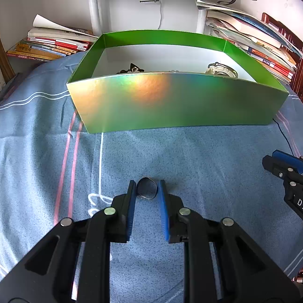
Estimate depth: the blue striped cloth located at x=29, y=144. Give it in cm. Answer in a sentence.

Measured from the camera, the blue striped cloth located at x=29, y=144 is 14.9 centimeters away.

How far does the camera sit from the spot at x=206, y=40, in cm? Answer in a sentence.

The distance between the lens and the spot at x=206, y=40 is 22.7 centimeters.

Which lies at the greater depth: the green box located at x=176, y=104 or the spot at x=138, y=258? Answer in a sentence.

Measured from the camera, the farther of the green box located at x=176, y=104 and the spot at x=138, y=258 is the green box located at x=176, y=104.

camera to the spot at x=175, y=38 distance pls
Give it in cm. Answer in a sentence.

The spot at x=175, y=38 has a depth from the camera of 22.4 centimeters.

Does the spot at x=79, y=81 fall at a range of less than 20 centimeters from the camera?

yes

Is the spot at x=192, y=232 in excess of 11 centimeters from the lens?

no

